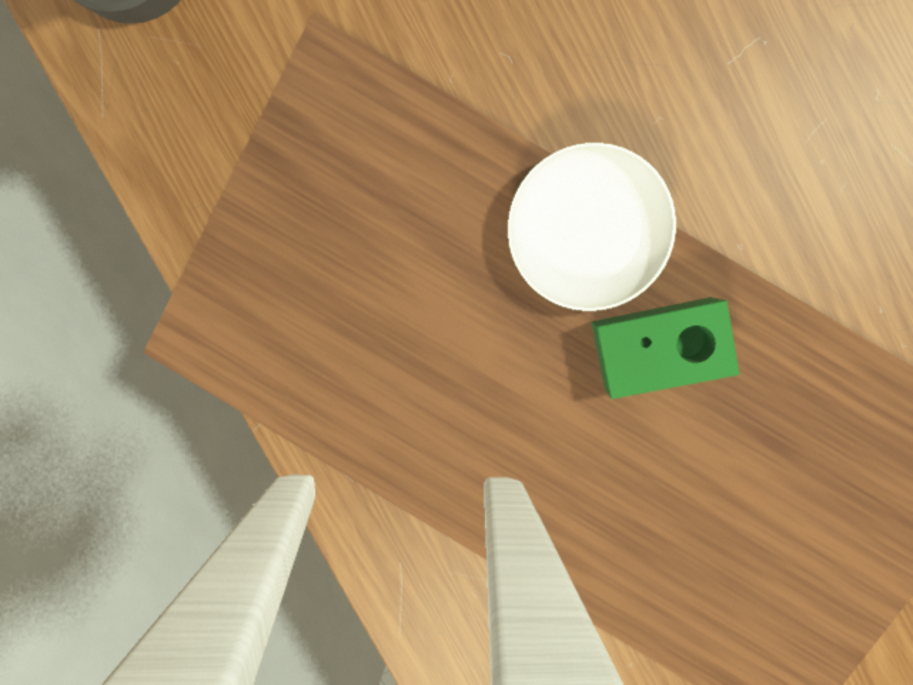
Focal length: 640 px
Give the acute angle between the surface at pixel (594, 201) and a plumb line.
90°

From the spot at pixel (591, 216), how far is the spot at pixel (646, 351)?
8.3 cm

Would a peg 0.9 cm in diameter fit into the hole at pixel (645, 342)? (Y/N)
N

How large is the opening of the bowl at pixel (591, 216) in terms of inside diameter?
8.7 cm

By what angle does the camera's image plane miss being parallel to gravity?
81°

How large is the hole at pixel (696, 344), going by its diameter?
2.0 cm

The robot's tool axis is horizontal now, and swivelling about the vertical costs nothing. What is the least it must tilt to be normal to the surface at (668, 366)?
90°

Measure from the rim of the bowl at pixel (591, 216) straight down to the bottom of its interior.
1.9 cm

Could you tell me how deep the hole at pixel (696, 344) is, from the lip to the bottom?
2.2 cm

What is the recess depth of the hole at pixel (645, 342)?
0.6 cm

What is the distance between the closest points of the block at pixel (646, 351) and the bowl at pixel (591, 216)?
0.8 cm

